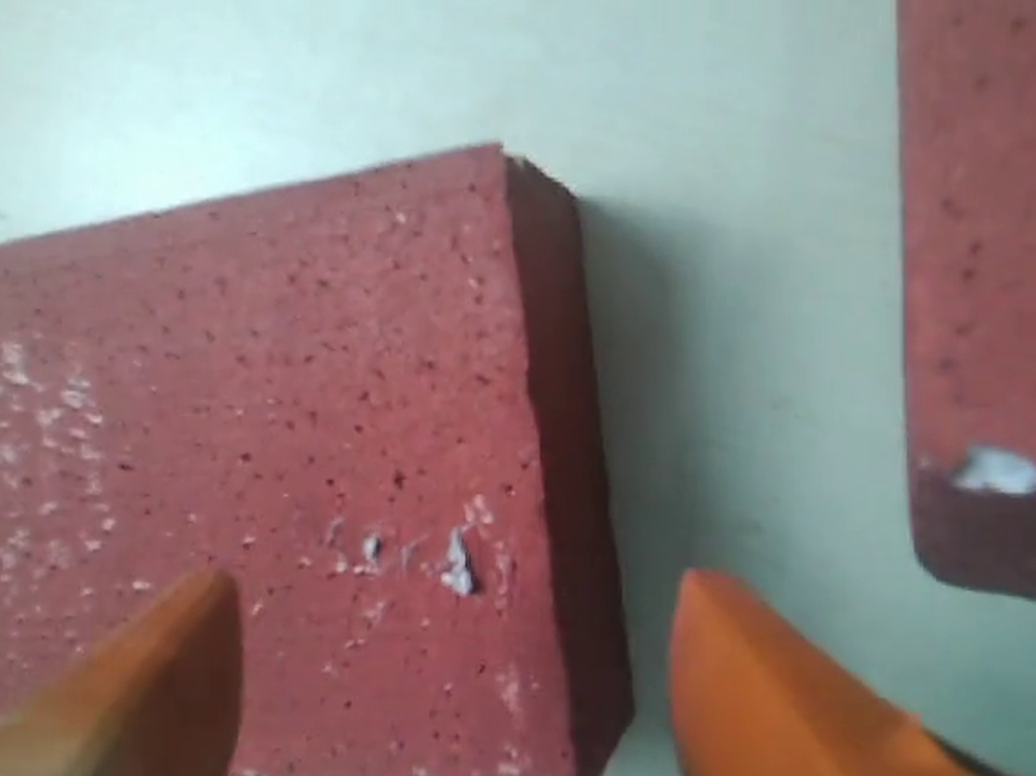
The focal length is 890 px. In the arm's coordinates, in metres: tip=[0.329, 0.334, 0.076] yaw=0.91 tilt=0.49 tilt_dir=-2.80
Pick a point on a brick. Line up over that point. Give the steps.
Brick: pixel (302, 386)
Going straight down, the gripper lands at: (563, 554)
Gap right in the image ≈ -0.051 m
Gap up in the image ≈ 0.028 m
Image right, in the arm's axes = (cos(yaw), sin(yaw)) = (cos(0.91), sin(0.91)) = (0.614, 0.790)
Image up, in the arm's axes = (-sin(yaw), cos(yaw)) = (-0.790, 0.614)
Move = gap right × image right + gap up × image up = -0.051 × (0.614, 0.790) + 0.028 × (-0.790, 0.614) = (-0.053, -0.023) m
New position = tip + move = (0.329, 0.334) + (-0.053, -0.023) = (0.276, 0.311) m
Distance to move = √((-0.053)² + (-0.023)²) = 0.058 m
Lined up before the move (within 0.02 m)? 0.058 ≥ 0.02, so no
